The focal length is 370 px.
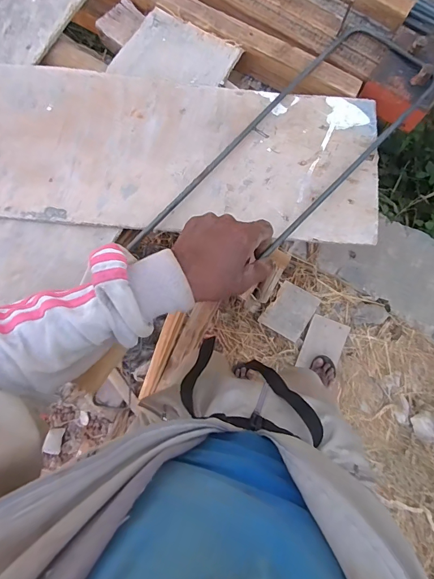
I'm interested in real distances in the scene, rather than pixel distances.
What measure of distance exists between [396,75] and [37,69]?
19.12 inches

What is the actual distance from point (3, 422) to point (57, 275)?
18.9 cm

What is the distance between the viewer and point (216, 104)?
0.47 meters

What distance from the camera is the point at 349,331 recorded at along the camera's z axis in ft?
4.81

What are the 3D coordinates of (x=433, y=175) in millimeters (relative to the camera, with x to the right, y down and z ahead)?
(1073, -563, 1745)

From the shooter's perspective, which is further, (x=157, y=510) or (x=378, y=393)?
(x=378, y=393)

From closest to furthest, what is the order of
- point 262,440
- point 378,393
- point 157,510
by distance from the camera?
point 157,510 < point 262,440 < point 378,393

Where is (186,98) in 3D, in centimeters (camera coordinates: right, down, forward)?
(-3.9, -25.2, 47.3)

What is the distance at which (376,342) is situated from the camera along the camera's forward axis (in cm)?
145.9

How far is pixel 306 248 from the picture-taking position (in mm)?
1451

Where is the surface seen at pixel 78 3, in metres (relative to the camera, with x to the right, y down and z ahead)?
(-0.194, -0.404, 0.504)

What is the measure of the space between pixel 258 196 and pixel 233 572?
1.204ft

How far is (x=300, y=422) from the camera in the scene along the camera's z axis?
0.47 meters

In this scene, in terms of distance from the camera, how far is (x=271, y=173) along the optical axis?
45.7cm

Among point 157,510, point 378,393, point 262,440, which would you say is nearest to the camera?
point 157,510

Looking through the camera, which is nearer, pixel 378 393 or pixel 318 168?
pixel 318 168

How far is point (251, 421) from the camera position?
0.46m

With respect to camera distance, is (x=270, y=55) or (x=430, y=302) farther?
(x=430, y=302)

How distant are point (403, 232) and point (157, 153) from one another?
1311 mm

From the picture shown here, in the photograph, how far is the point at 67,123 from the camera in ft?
1.54

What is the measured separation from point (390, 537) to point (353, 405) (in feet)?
4.14

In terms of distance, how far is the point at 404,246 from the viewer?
144.8 cm

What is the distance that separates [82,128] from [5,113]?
4.08 inches
